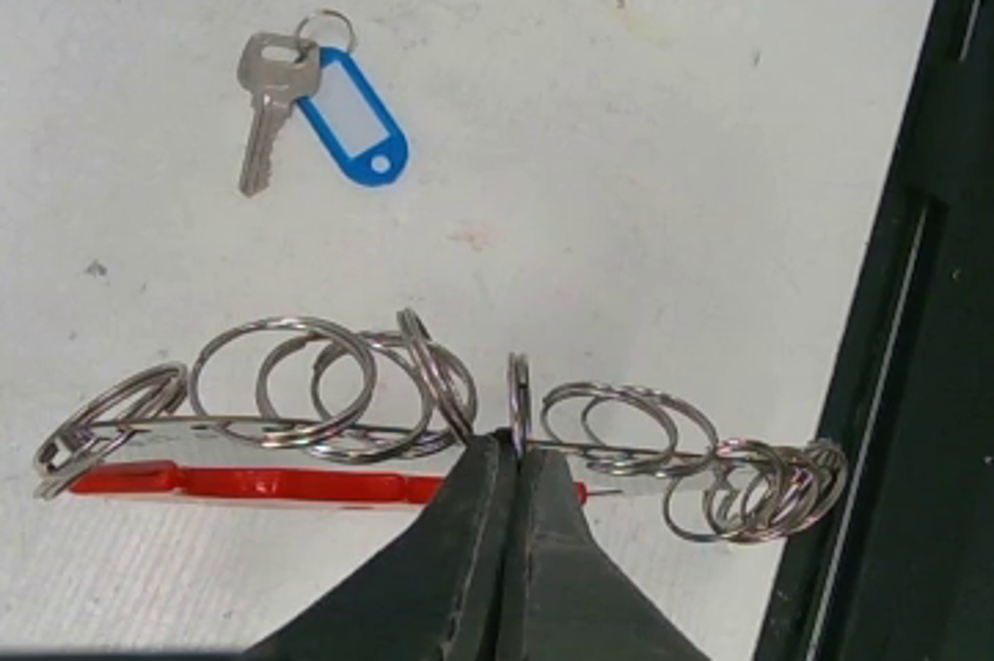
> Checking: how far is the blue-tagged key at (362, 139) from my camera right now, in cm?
Estimated at 33.4 cm.
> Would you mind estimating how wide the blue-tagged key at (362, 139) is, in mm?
I'd say 22 mm.
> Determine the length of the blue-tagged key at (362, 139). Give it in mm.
39 mm.
